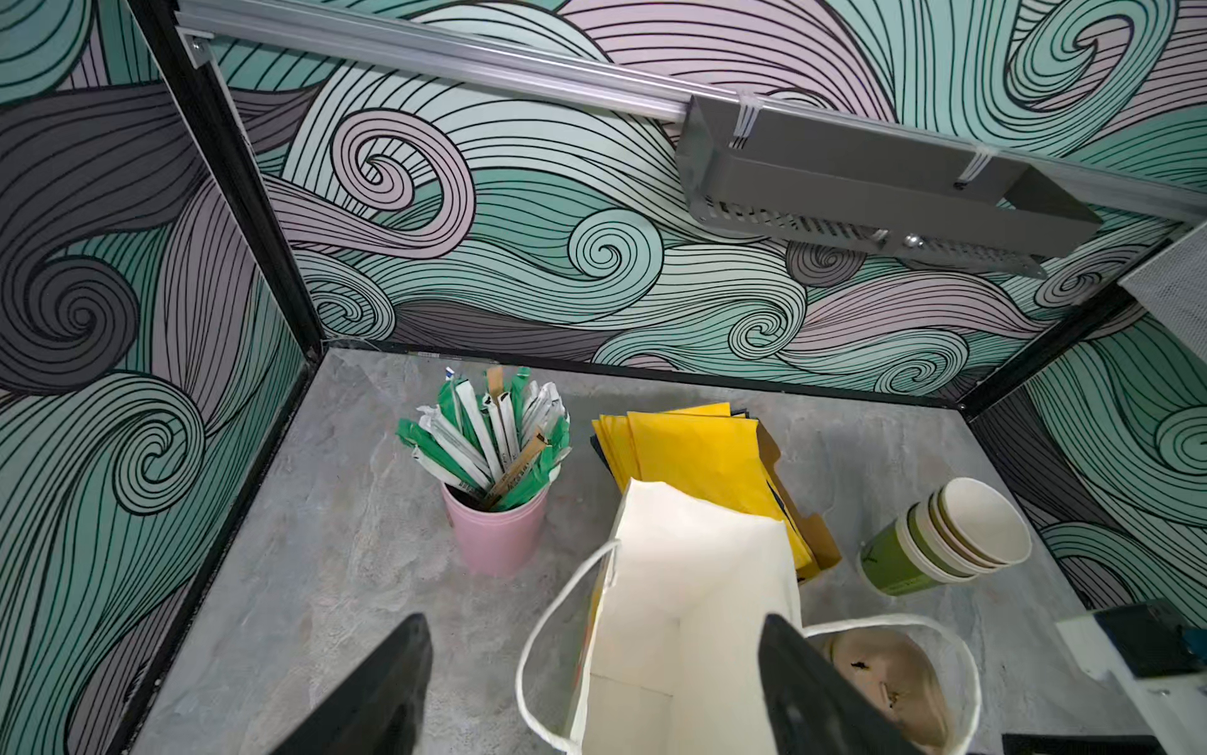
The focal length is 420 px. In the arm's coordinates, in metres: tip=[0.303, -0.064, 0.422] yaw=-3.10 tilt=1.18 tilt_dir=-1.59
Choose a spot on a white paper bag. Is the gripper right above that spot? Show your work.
White paper bag: at (698, 575)
Spot straight below the gripper: (524, 743)
Offset right in the picture ≈ 0.142 m
Offset up in the picture ≈ 0.107 m
Picture right, in the arm's axes = (cos(yaw), sin(yaw)) = (cos(-3.10), sin(-3.10)) = (-0.999, -0.042)
Picture up, in the arm's axes = (-sin(yaw), cos(yaw)) = (0.042, -0.999)
Move = offset right * picture right + offset up * picture up = 0.142 * (-0.999, -0.042) + 0.107 * (0.042, -0.999) = (-0.137, -0.113) m
New position = tip + move = (0.303, -0.064) + (-0.137, -0.113) = (0.166, -0.177) m
Length of the move = sqrt((-0.137)^2 + (-0.113)^2) = 0.178 m
Lined up (within 0.02 m)? 0.178 >= 0.02, so no
